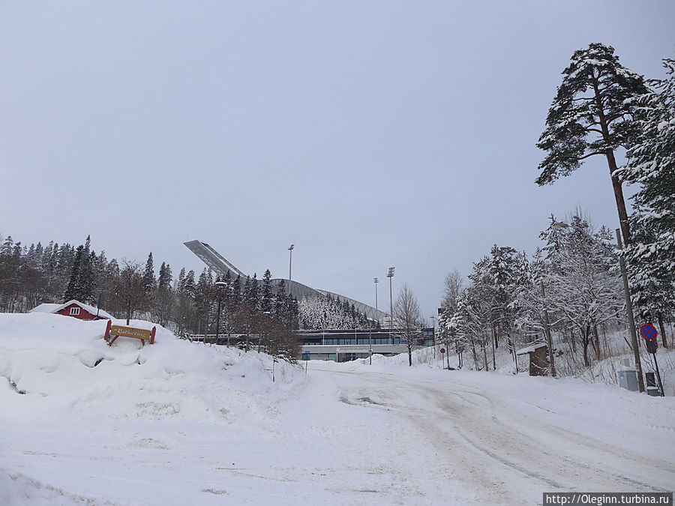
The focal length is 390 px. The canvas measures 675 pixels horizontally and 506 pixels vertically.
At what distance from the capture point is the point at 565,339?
110 ft

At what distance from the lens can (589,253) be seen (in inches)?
1000

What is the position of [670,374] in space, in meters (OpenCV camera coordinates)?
(13.64, 4.98, 16.03)

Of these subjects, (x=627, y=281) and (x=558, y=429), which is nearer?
(x=558, y=429)

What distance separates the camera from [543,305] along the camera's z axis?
2577 cm

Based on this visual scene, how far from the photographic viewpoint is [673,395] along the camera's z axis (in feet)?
45.9

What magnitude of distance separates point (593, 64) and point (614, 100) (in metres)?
1.92

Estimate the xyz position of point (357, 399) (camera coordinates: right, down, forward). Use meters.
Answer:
(0.90, 6.59, 17.62)

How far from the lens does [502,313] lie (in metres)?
41.2

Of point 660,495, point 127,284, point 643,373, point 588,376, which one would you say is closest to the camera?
point 660,495

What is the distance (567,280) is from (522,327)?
33.0 ft

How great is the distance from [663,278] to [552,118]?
859 cm

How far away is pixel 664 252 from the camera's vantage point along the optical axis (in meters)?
12.5

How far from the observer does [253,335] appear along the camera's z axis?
120 ft

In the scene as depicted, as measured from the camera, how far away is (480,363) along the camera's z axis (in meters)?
42.6

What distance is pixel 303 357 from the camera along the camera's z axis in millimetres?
78812

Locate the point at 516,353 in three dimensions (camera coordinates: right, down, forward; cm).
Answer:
(1371, 770, 2997)

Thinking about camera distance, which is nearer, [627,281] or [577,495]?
[577,495]

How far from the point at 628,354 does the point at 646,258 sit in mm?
12442

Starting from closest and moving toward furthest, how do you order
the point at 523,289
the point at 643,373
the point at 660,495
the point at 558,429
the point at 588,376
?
the point at 660,495 → the point at 558,429 → the point at 643,373 → the point at 588,376 → the point at 523,289

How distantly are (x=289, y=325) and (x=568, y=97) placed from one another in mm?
45746

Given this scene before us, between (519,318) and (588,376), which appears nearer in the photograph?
(588,376)

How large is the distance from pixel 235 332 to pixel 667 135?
30.5 meters
